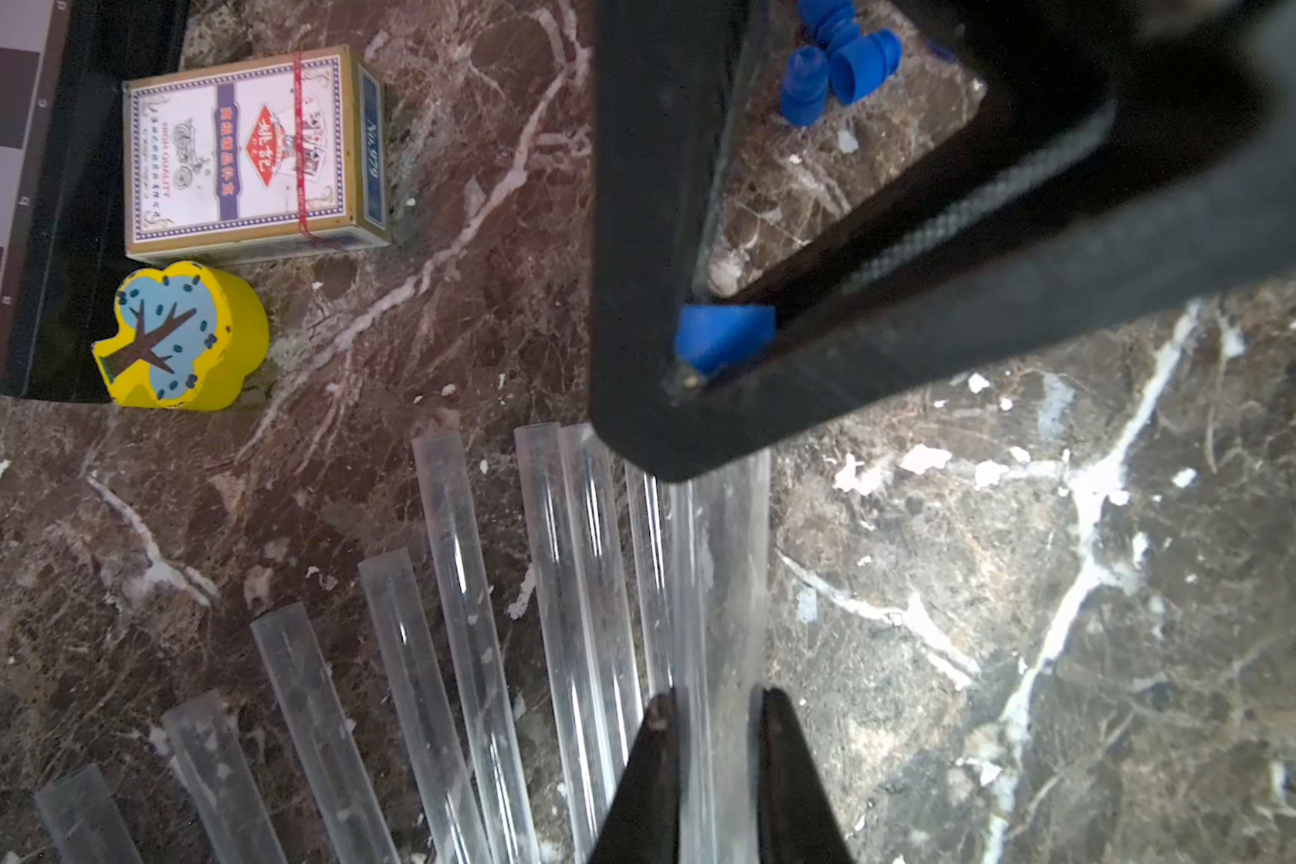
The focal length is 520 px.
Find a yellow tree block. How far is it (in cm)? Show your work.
Location: (187, 346)
Opposite edges: (177, 408), (184, 262)
Size in pixels = √((184 − 177)² + (408 − 262)²) = 146 px
Real size ≈ 4.9 cm
Distance from the camera = focal length × real size / size in pixels = 520 × 4.9 / 146 = 17.5 cm
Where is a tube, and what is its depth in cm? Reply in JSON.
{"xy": [439, 448], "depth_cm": 18.5}
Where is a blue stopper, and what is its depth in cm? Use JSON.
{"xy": [867, 59], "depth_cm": 16.2}
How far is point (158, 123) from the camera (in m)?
0.183
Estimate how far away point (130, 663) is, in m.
0.197
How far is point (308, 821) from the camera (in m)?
0.187
